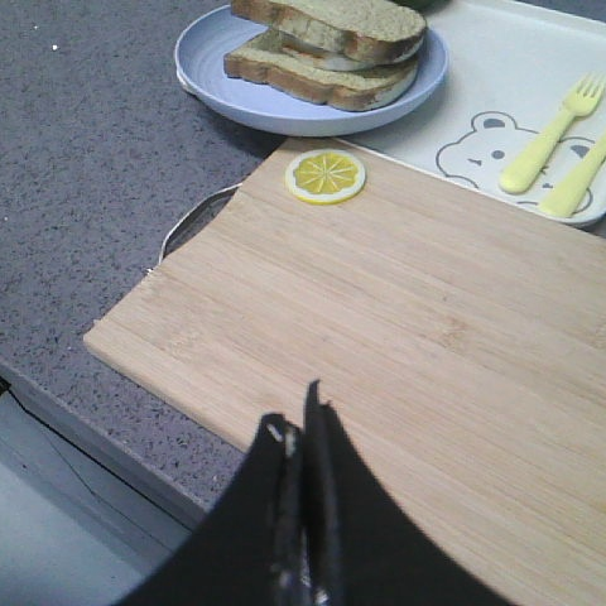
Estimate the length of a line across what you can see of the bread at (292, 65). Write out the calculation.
Physical size ≈ 15.2 cm
Edges: (228, 53), (406, 88)
Size in pixels = √((406 − 228)² + (88 − 53)²) = 181 px
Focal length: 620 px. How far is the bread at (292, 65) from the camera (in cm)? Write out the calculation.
Distance from the camera = focal length × physical size / size in pixels = 620 × 15.2 / 181 = 52.1 cm
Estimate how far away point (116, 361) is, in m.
0.367
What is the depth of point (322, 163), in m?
0.459
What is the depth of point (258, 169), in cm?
46.4
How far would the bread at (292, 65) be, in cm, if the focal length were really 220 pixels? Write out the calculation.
Distance from the camera = focal length × physical size / size in pixels = 220 × 15.2 / 181 = 18.5 cm
